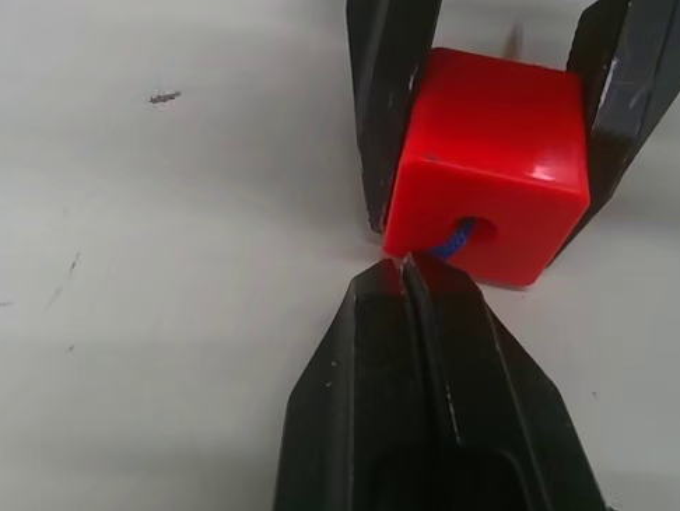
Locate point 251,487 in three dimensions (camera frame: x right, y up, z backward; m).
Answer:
(-0.014, -0.035, -0.087)

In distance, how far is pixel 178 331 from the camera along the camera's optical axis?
0.328 ft

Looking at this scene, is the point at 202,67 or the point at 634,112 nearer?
the point at 634,112

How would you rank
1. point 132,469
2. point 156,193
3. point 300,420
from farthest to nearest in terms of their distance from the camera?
point 156,193
point 132,469
point 300,420

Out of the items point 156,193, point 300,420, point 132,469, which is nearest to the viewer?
point 300,420

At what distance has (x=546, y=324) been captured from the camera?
102 mm

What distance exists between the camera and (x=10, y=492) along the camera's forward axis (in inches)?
3.43

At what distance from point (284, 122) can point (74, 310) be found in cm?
5.8

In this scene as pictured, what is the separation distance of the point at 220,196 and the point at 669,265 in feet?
0.300

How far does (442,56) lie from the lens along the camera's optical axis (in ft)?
0.312

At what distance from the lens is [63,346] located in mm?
99

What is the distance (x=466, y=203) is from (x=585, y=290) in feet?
0.116

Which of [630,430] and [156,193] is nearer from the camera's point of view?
[630,430]

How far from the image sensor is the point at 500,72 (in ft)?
0.308

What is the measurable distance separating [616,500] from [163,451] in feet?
0.237

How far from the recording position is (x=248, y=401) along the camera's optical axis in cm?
9.4

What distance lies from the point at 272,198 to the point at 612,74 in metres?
0.067

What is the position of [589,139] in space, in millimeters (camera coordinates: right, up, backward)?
(41, 19, -89)

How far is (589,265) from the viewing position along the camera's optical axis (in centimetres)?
10.8

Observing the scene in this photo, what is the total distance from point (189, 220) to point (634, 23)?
0.288ft

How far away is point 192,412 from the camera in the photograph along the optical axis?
93mm

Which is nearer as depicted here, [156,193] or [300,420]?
[300,420]

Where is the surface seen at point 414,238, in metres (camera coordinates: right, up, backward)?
(0.013, 0.003, -0.098)
